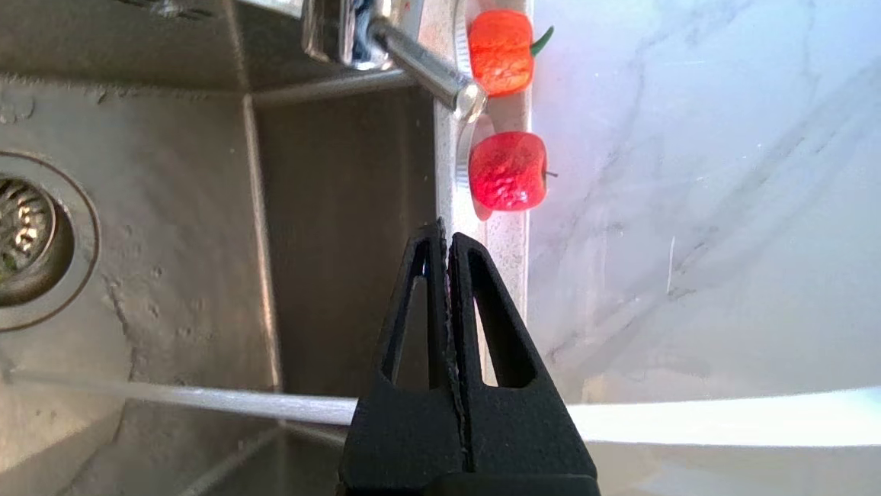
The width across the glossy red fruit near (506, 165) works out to 7.3 cm.
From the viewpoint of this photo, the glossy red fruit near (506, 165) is 47.0 cm away.
